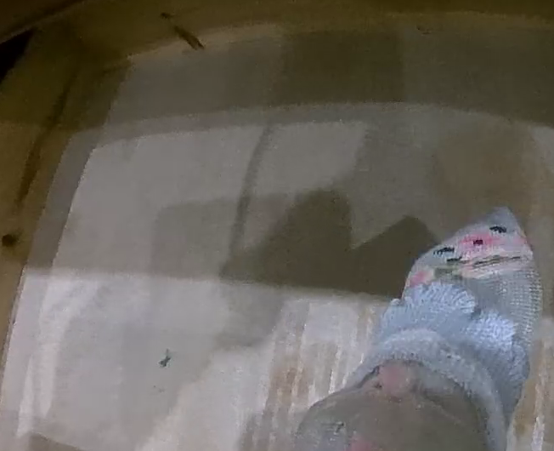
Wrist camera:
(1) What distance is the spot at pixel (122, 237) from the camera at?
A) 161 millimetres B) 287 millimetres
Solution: B
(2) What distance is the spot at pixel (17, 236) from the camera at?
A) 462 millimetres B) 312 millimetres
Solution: B
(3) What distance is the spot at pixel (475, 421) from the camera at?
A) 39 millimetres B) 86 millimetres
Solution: B
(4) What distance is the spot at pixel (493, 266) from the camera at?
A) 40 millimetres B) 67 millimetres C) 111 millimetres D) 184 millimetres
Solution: C
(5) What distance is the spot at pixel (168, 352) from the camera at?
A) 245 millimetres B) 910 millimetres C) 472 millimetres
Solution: A
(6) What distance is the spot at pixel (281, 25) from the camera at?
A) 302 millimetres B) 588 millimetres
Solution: A
